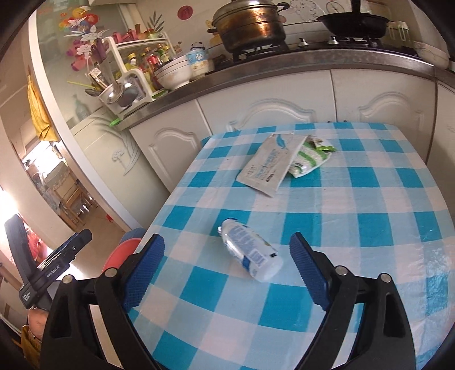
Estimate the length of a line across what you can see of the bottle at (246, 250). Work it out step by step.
Real size ≈ 3.9 cm
Edges: (237, 260), (260, 236)
Size in pixels = √((260 - 237)² + (260 - 236)²) = 33 px
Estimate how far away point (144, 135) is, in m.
0.685
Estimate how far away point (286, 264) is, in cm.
19.9
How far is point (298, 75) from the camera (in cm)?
36.6
